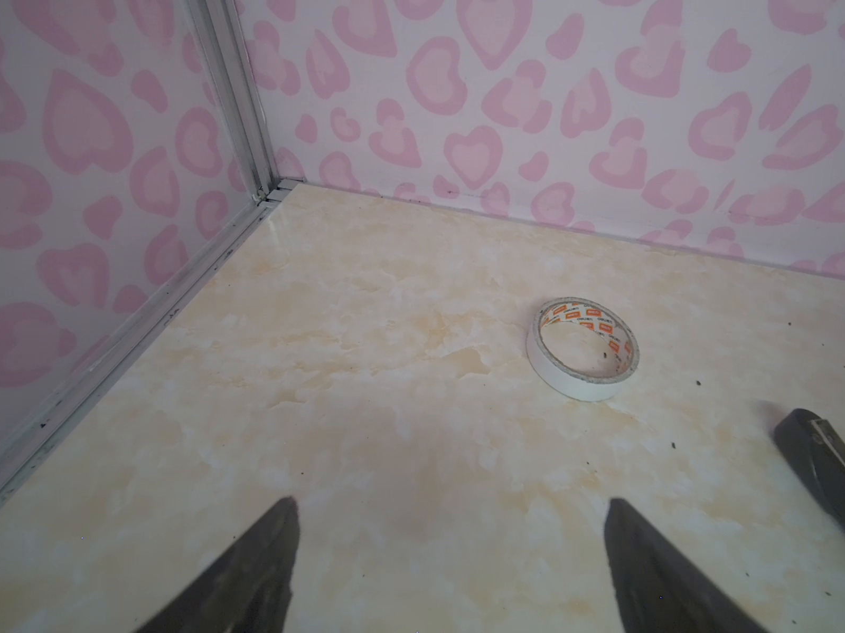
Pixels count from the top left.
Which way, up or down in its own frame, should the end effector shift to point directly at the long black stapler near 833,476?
down
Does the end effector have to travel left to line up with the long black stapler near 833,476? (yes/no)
no
